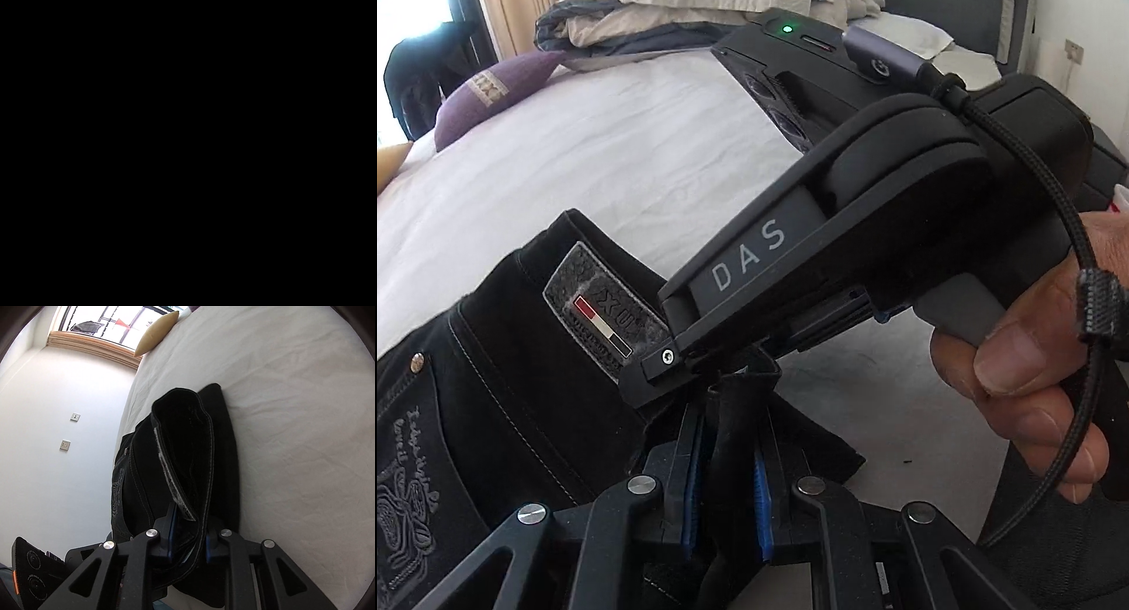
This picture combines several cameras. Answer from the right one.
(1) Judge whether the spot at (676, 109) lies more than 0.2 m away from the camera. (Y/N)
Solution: Y
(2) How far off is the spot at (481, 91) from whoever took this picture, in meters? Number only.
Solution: 0.635
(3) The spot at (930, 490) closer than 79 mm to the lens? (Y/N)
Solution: N
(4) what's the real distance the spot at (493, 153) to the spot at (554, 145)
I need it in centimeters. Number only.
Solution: 15.1
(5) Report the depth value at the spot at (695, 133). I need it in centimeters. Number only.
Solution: 35.7
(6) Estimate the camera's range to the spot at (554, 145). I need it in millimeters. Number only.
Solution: 386
